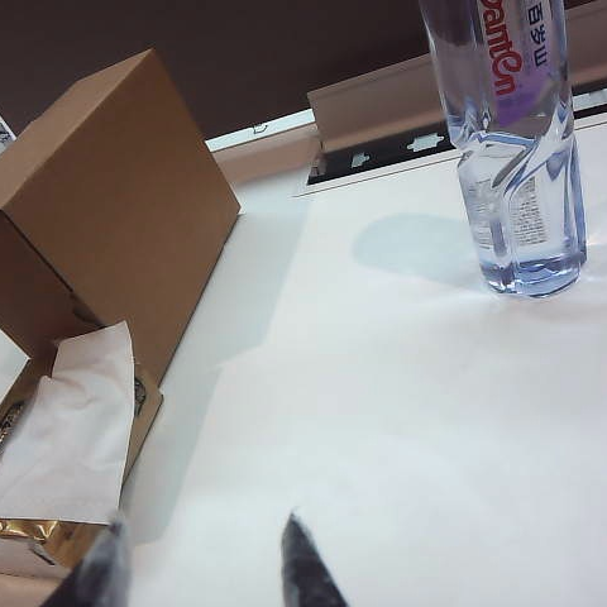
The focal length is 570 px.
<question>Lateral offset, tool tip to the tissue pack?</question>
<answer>Left: 4.9 in.</answer>
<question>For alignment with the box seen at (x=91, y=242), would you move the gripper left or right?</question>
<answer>Left.</answer>
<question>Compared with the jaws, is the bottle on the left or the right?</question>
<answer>Right.</answer>
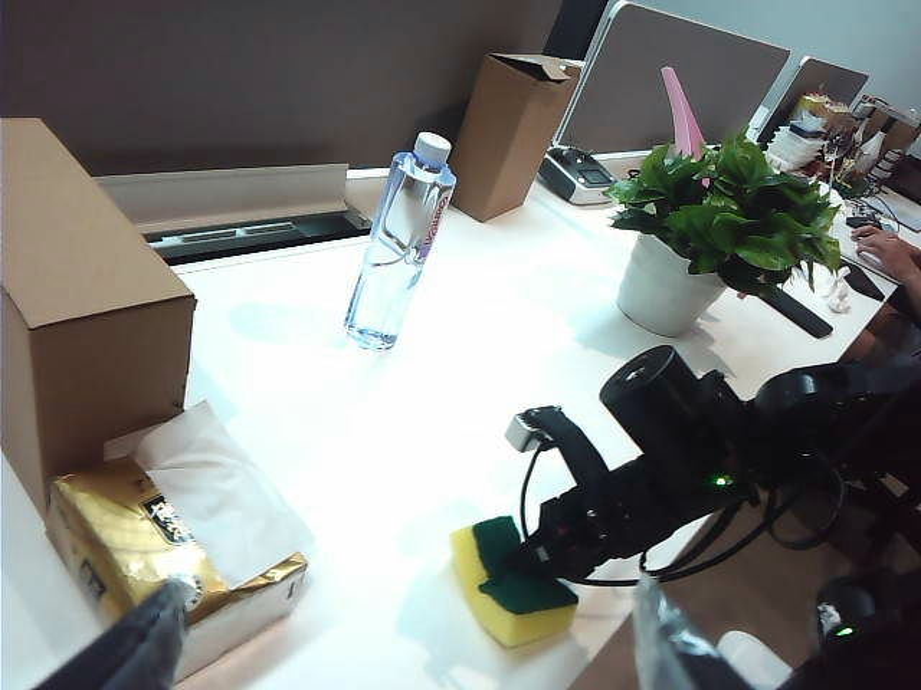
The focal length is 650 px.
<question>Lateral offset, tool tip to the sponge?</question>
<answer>Right: 1.5 in.</answer>
